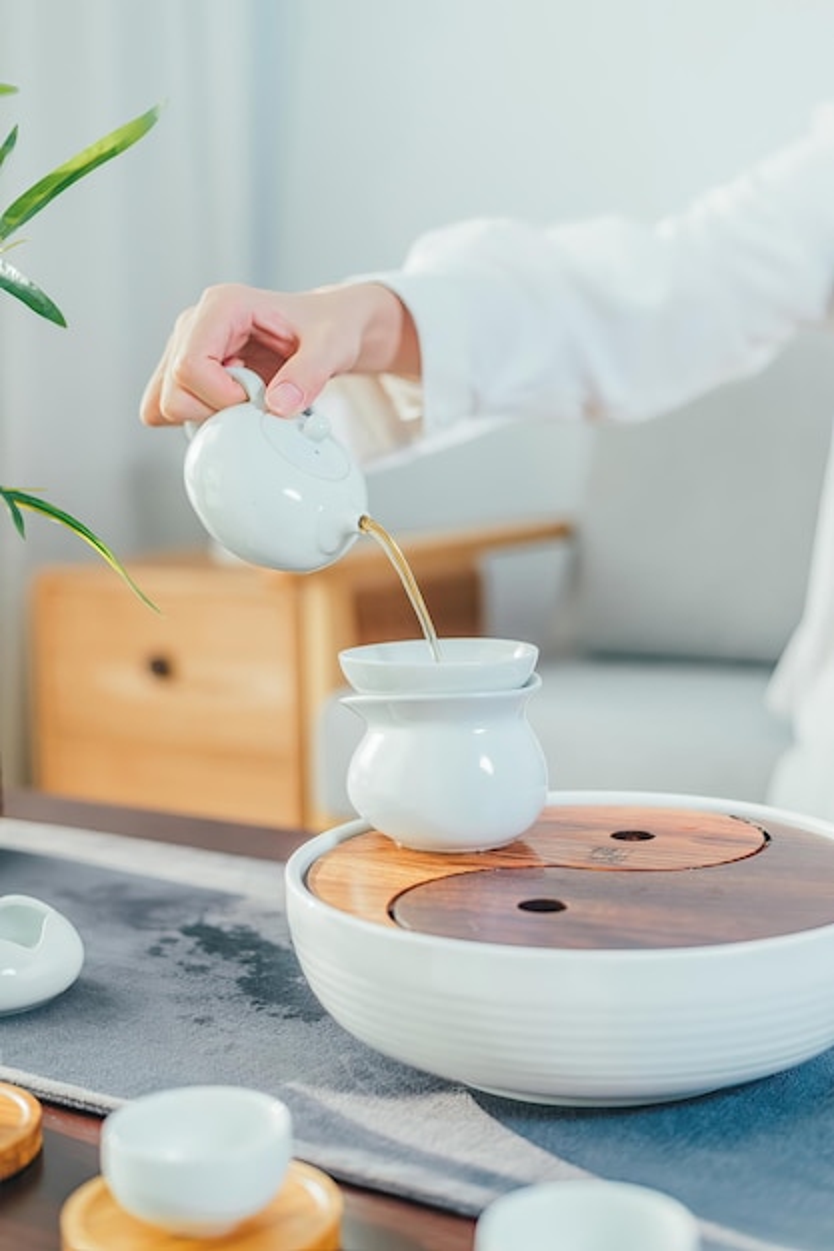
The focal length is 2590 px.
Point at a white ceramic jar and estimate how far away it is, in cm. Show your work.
Pixel: (449, 768)
Edge pixels: (351, 762), (547, 772)
Span in pixels = sqrt((547 - 351)^2 + (772 - 762)^2) = 196 px
Real span ≈ 8.6 cm
Depth = focal length * real span / span in pixels = 2590 * 8.6 / 196 = 113.6 cm
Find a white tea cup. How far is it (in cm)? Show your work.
Pixel: (197, 1156)
Edge pixels: (103, 1170), (291, 1144)
Span in pixels = sqrt((291 - 103)^2 + (1170 - 1144)^2) = 190 px
Real span ≈ 7.0 cm
Depth = focal length * real span / span in pixels = 2590 * 7.0 / 190 = 95.4 cm
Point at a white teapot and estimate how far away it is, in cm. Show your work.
Pixel: (275, 484)
Edge pixels: (207, 420), (343, 552)
Span in pixels = sqrt((343 - 207)^2 + (552 - 420)^2) = 190 px
Real span ≈ 8.8 cm
Depth = focal length * real span / span in pixels = 2590 * 8.8 / 190 = 120.0 cm
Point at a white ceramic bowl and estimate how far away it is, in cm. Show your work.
Pixel: (439, 674)
Edge pixels: (343, 670), (535, 664)
Span in pixels = sqrt((535 - 343)^2 + (670 - 664)^2) = 192 px
Real span ≈ 8.4 cm
Depth = focal length * real span / span in pixels = 2590 * 8.4 / 192 = 113.3 cm
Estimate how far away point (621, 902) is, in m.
1.07
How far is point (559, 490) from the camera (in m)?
3.13
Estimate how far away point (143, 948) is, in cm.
128.5
